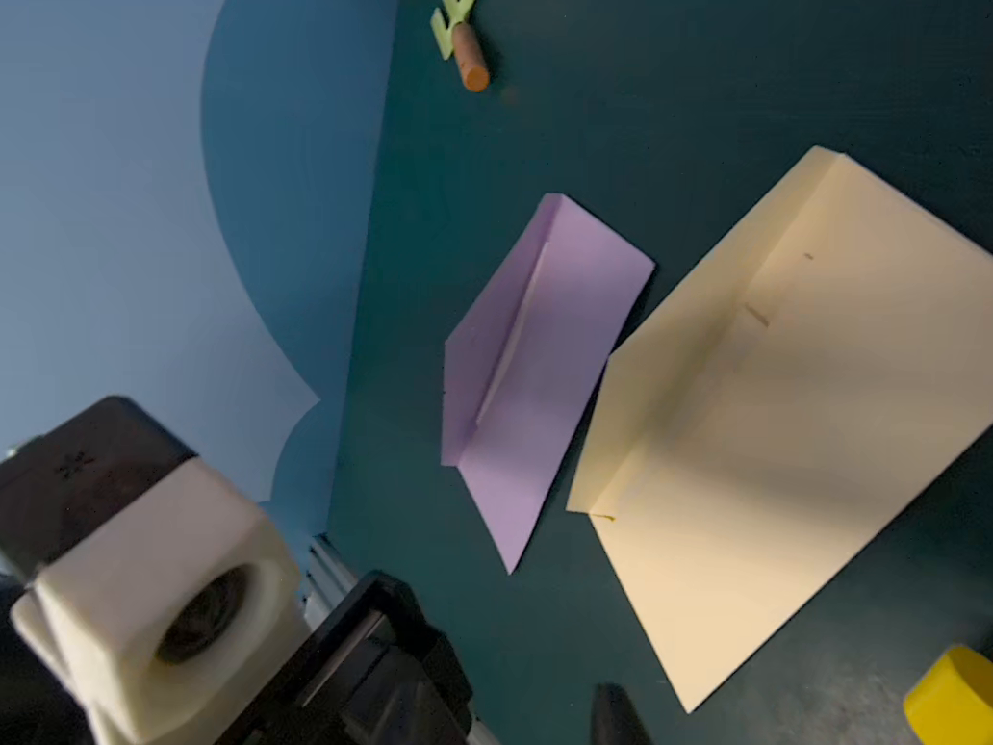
1. If the gripper moves 7 inches in the direction it points, is it still short of the yellow cap near [968, 708], or not?
no
2. The cream envelope near [847, 340] closer than 6 inches to the fingertips?
no
3. lateral offset of the yellow cap near [968, 708] from the gripper fingers?
5.4 inches right
4. What's the distance from the claw tips to the purple envelope near [532, 340]?
~14.1 inches
